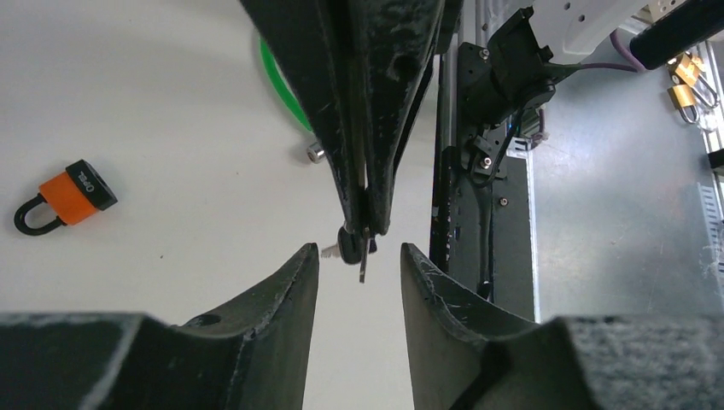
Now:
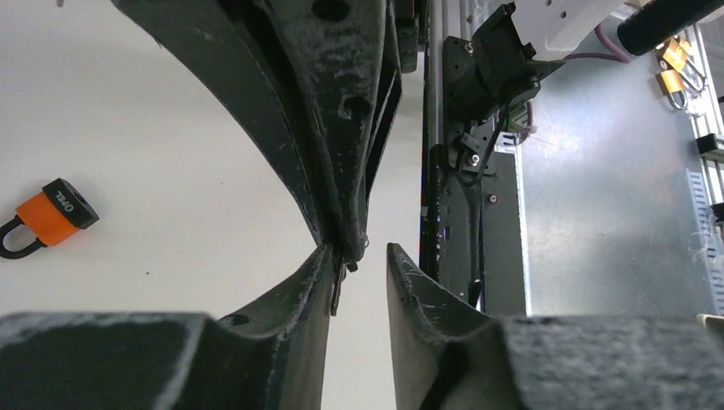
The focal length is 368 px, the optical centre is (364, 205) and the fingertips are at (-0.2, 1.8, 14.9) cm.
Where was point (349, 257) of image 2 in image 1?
[376, 231]
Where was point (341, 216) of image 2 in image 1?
[373, 185]
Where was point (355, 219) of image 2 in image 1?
[387, 188]
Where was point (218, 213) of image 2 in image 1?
[233, 202]
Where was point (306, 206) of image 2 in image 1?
[340, 172]
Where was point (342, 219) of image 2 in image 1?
[374, 189]
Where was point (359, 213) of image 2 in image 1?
[390, 184]
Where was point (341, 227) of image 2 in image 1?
[372, 197]
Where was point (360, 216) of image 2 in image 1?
[390, 188]
